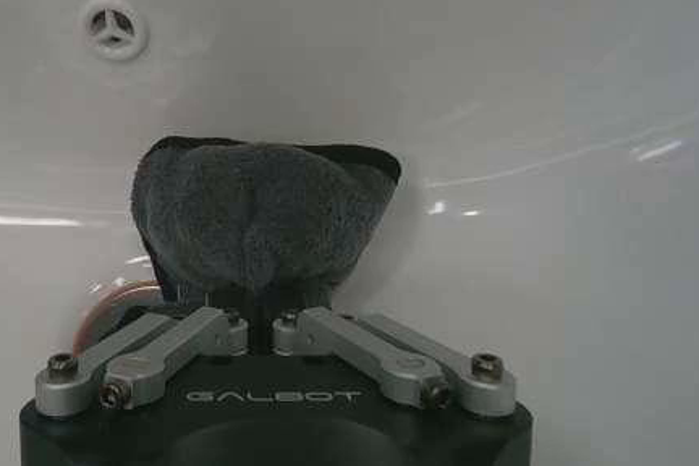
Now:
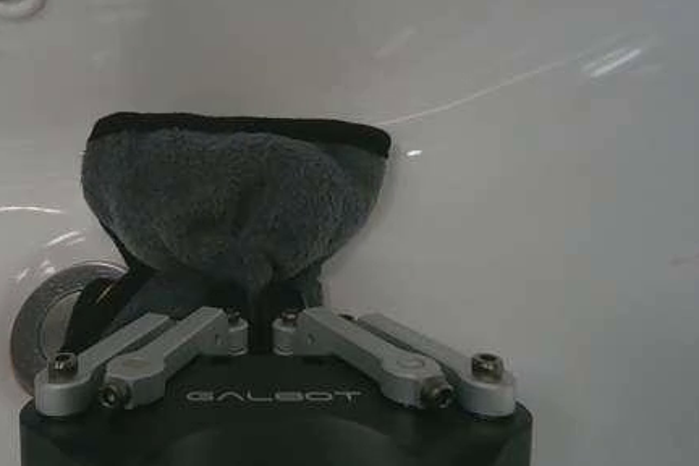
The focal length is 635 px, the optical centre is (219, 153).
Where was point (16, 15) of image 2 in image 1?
[117, 57]
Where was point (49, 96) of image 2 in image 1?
[134, 130]
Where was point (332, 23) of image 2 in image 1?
[397, 89]
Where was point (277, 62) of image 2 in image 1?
[343, 119]
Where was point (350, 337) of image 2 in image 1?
on the gripper
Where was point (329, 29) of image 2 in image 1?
[394, 95]
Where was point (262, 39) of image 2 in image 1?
[332, 98]
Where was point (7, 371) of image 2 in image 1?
hidden
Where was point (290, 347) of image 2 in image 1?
on the gripper
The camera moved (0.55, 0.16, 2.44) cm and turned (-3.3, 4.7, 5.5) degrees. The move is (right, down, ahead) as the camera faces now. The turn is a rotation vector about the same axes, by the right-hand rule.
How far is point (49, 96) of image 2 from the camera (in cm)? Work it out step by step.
In image 1: (134, 130)
Lens distortion: small
With the camera's turn undone = (134, 130) rotated by (3.3, -4.7, -5.5) degrees = (76, 104)
Shift in x = 76 - 49 = 27 px
Pixels from centre = 76 - 219 = -143 px
Depth = (focal length * move right - pixels from centre * move ahead) / shift = (635 * 0.55 - (-143) * 2.44) / 27 = (349.25 - (-348.92)) / 27 = 698.17 / 27 = 25.9 cm
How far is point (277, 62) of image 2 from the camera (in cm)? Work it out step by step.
In image 1: (343, 119)
Lens distortion: small
With the camera's turn undone = (343, 119) rotated by (3.3, -4.7, -5.5) degrees = (285, 74)
Shift in y = 74 - 62 = 12 px
Pixels from centre = 74 - 153 = -79 px
Depth = (focal length * move down - pixels from centre * move ahead) / shift = (635 * 0.16 - (-79) * 2.44) / 12 = (101.6 - (-192.76)) / 12 = 294.36 / 12 = 24.5 cm
